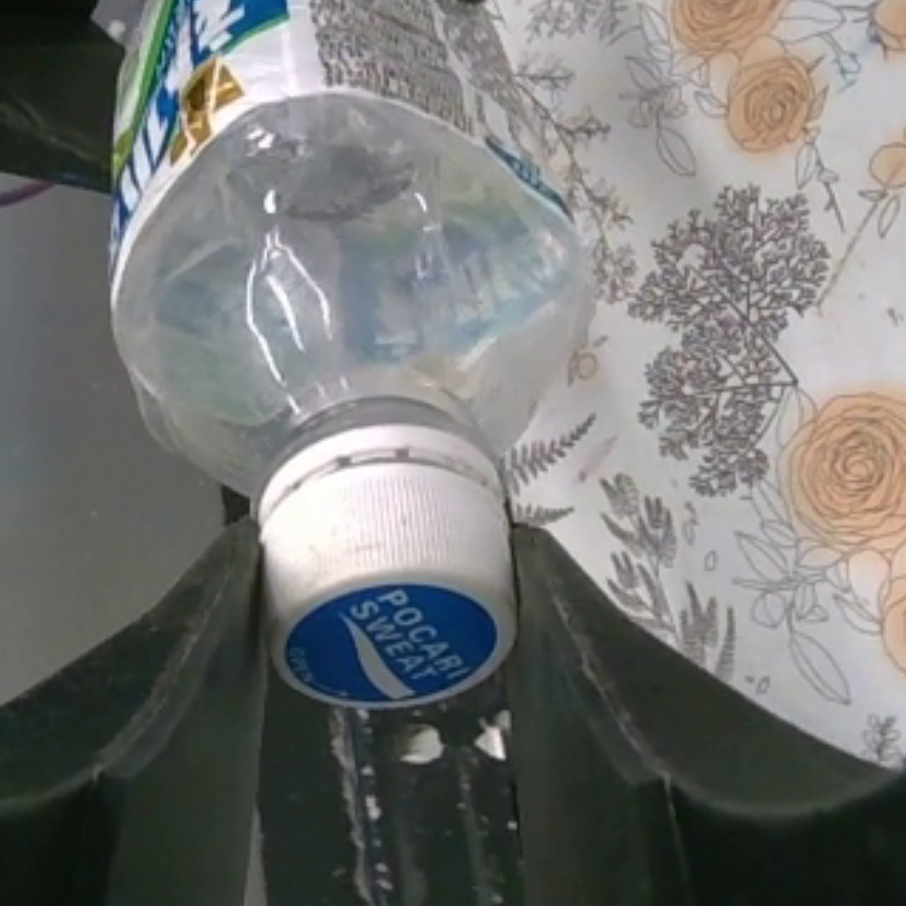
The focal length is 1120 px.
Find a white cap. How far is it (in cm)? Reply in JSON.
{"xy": [381, 521], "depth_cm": 13.2}
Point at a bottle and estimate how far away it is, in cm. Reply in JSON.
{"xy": [356, 282], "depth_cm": 15.3}
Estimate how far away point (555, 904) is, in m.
0.106
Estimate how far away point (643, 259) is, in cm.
32.9
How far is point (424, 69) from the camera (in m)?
0.166
